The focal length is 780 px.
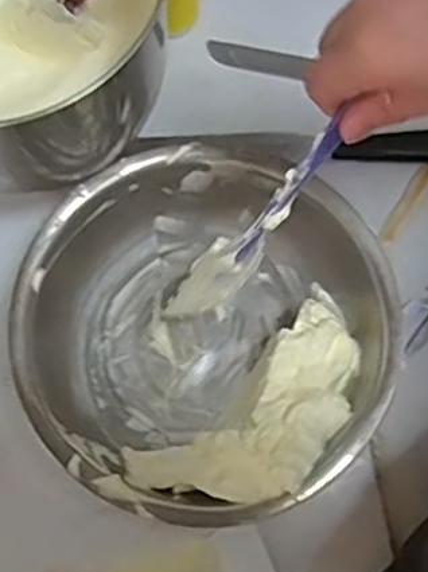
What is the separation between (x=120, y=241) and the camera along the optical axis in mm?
617

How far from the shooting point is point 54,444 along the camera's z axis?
0.523 metres

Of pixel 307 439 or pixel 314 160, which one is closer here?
pixel 314 160

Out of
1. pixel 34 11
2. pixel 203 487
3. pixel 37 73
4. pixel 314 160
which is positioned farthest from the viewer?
pixel 37 73

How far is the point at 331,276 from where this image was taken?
611mm

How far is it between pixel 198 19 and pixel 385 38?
1.259 feet

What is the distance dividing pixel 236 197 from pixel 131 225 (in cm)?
8.5

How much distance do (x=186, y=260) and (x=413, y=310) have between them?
7.31 inches

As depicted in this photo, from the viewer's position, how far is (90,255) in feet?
1.984

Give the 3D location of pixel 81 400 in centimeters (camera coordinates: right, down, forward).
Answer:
(-10.0, 8.6, 58.1)

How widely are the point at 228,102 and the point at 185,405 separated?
265 millimetres

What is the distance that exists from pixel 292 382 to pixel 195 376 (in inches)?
3.14

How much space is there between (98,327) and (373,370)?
0.212 m

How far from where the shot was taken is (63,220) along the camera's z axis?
1.841 ft

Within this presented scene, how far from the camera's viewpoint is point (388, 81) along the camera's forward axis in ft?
1.129

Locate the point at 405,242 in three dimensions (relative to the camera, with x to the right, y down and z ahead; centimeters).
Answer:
(15.5, -3.5, 65.2)

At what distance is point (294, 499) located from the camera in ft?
1.682

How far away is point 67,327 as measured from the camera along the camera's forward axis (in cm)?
58.9

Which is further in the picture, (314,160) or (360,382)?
(360,382)

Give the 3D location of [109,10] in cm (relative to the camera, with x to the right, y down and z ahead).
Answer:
(-7.8, -20.5, 57.6)

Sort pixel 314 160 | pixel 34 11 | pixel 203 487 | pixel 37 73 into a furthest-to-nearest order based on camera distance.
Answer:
pixel 37 73, pixel 34 11, pixel 203 487, pixel 314 160

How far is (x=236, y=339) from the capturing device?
0.626m

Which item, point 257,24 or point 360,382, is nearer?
point 360,382
